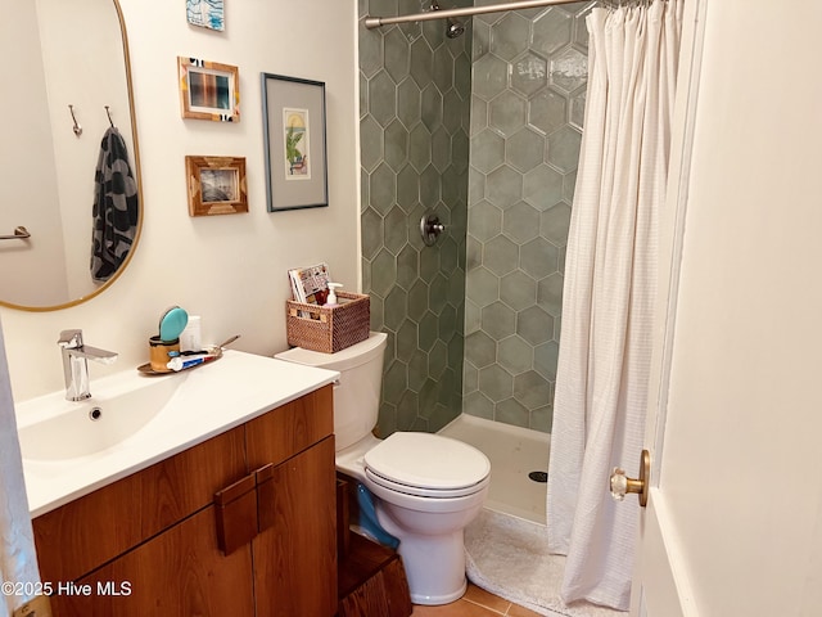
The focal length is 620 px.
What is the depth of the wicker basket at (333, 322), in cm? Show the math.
Edges: (286, 322), (370, 322)
Actual size ~ 28.8 cm
Apparent size = 370 - 286 = 84 px
Depth = focal length * actual size / apparent size = 620 * 28.8 / 84 = 212.6 cm
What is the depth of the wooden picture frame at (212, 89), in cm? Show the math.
Edges: (208, 60), (208, 120)
Actual size ~ 17.1 cm
Apparent size = 120 - 60 = 60 px
Depth = focal length * actual size / apparent size = 620 * 17.1 / 60 = 176.7 cm
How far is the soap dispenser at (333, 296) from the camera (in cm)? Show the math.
Edges: (335, 282), (332, 307)
Actual size ~ 8.7 cm
Apparent size = sqrt((335 - 332)**2 + (307 - 282)**2) = 25 px
Depth = focal length * actual size / apparent size = 620 * 8.7 / 25 = 215.8 cm
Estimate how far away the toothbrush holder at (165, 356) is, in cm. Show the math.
Edges: (159, 336), (159, 372)
Actual size ~ 9.7 cm
Apparent size = 372 - 336 = 36 px
Depth = focal length * actual size / apparent size = 620 * 9.7 / 36 = 167.1 cm
